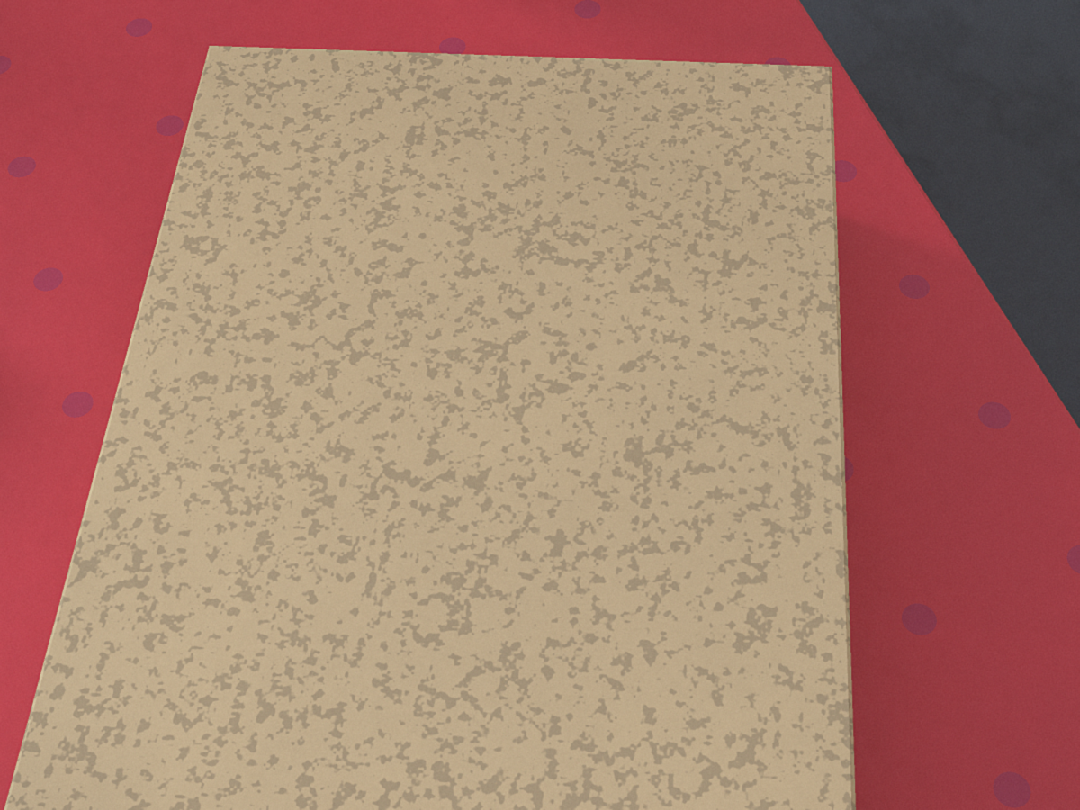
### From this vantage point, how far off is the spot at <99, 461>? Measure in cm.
30.8 centimeters

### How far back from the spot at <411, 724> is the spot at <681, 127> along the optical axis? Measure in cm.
7.5 centimeters

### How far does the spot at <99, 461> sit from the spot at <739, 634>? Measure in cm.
13.0 centimeters

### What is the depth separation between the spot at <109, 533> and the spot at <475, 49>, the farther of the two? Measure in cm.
13.7 centimeters

